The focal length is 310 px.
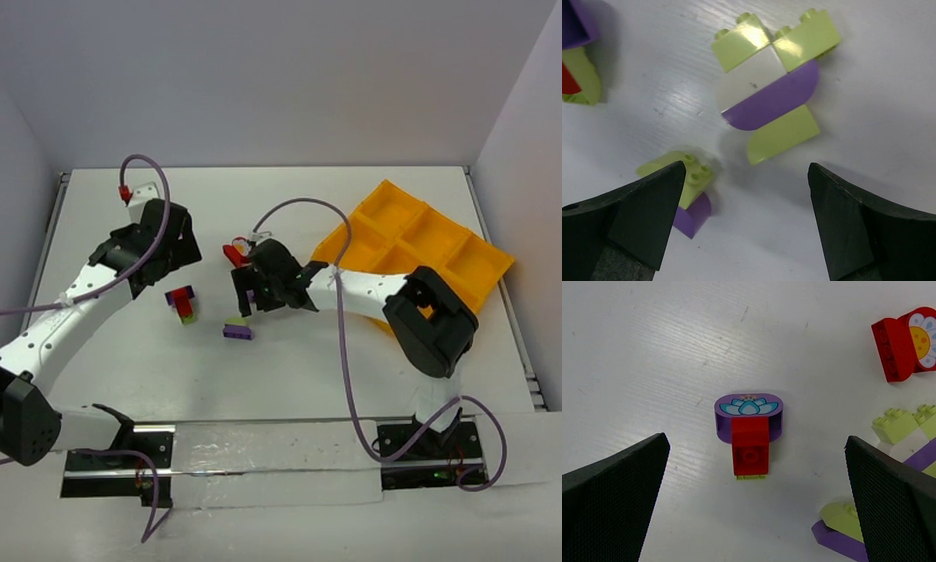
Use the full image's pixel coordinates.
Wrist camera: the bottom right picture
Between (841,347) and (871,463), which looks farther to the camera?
(841,347)

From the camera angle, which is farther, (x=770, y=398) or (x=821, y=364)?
(x=821, y=364)

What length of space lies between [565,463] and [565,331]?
133 mm

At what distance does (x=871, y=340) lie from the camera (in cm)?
31.7

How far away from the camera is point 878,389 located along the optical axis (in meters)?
0.32

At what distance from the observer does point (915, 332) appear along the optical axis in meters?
0.29

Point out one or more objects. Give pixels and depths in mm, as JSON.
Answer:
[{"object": "red flower brick", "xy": [910, 345], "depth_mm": 288}]

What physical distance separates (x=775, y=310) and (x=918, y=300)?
6.05 inches

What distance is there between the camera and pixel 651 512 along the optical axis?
0.443 feet

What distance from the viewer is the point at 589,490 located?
9.0 centimetres

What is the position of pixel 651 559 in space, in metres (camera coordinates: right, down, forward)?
(-0.101, 0.143, 0.339)

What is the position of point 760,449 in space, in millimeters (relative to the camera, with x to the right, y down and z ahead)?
(11, 24, 278)

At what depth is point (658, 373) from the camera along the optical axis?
1.052ft

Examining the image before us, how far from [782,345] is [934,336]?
150 mm

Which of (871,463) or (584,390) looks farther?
(584,390)

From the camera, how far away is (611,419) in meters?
0.33

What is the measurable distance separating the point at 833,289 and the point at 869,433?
0.513ft

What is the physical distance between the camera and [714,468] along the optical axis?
13.00 inches
